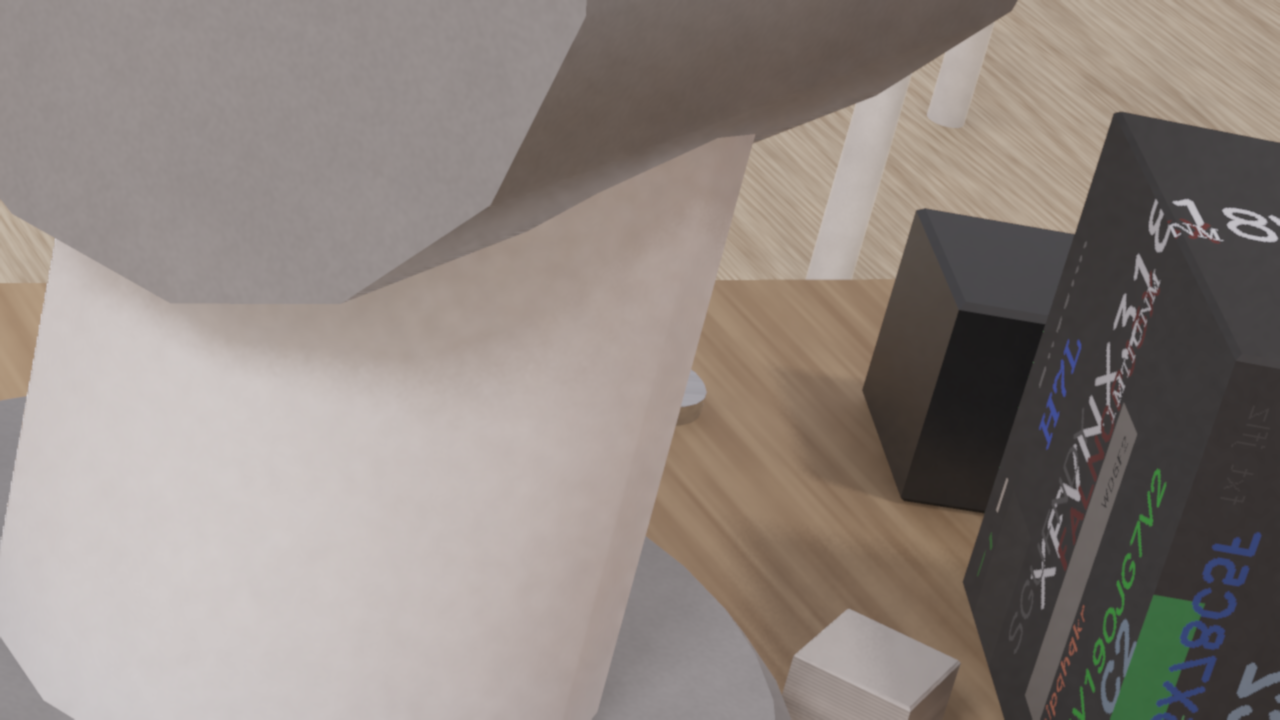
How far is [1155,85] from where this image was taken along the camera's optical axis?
2.696 m

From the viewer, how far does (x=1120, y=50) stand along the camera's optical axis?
2.750 metres

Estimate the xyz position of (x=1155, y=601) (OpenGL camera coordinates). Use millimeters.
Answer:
(69, -32, -465)

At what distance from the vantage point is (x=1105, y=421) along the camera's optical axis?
0.499 m

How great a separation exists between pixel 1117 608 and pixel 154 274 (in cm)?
17.4

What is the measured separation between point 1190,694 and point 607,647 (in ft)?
0.309

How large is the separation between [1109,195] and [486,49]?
20.9 centimetres

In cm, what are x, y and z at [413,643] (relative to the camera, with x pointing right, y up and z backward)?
(-2.6, -3.2, -39.1)

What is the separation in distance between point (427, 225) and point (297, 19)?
24 millimetres

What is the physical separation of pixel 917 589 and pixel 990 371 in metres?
0.040

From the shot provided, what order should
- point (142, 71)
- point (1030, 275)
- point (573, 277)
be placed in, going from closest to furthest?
point (142, 71)
point (573, 277)
point (1030, 275)

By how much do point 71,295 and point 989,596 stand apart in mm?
195

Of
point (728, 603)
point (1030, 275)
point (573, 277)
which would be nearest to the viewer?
point (573, 277)

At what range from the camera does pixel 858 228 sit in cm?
214.8

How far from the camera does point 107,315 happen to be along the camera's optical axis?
1.262 feet

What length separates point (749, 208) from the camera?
228.9 centimetres

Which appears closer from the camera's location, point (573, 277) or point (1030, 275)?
point (573, 277)

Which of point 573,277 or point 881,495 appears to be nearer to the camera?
point 573,277

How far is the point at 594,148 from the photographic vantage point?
0.341 metres

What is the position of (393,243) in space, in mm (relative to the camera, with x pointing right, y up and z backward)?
(-24, 11, -337)

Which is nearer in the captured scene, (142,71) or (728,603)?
(142,71)

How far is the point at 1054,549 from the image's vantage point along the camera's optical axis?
512 mm

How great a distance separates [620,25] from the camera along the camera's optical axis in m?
0.325
